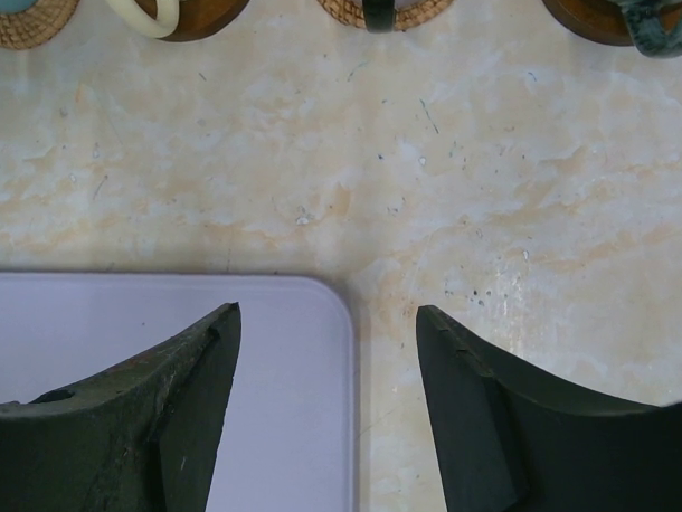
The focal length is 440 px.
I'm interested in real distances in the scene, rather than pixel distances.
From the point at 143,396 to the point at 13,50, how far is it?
0.351 meters

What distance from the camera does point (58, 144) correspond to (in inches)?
11.95

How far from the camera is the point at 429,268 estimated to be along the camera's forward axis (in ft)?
0.884

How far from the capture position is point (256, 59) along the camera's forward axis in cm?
28.6

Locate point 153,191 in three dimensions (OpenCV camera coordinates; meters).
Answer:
(-0.126, -0.043, 0.294)

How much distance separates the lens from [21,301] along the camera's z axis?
0.991ft

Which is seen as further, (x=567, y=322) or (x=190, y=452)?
(x=567, y=322)

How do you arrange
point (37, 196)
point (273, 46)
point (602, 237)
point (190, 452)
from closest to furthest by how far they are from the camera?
1. point (190, 452)
2. point (602, 237)
3. point (273, 46)
4. point (37, 196)

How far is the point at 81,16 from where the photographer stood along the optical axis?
11.92 inches

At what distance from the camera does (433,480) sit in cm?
26.7

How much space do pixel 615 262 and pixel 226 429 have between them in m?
0.261

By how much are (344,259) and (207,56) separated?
0.540ft

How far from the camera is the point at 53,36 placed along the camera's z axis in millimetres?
302

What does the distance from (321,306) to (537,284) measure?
5.15 inches

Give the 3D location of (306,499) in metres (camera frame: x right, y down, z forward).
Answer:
(-0.022, 0.153, 0.274)

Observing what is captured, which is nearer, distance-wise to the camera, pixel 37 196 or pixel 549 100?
pixel 549 100

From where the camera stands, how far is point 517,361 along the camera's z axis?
96 millimetres

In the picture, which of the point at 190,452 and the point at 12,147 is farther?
the point at 12,147

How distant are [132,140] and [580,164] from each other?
0.947 feet

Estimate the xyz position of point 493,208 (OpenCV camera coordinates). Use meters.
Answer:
(0.092, -0.029, 0.265)

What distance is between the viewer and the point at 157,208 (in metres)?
0.293

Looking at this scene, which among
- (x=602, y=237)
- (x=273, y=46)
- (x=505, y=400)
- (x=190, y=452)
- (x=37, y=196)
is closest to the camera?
(x=505, y=400)

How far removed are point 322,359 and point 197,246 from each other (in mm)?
111
